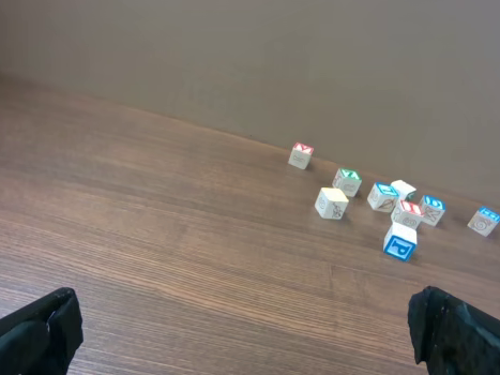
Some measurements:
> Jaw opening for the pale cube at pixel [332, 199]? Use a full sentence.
Measured across, the pale cube at pixel [332, 199] comes to 39 mm.
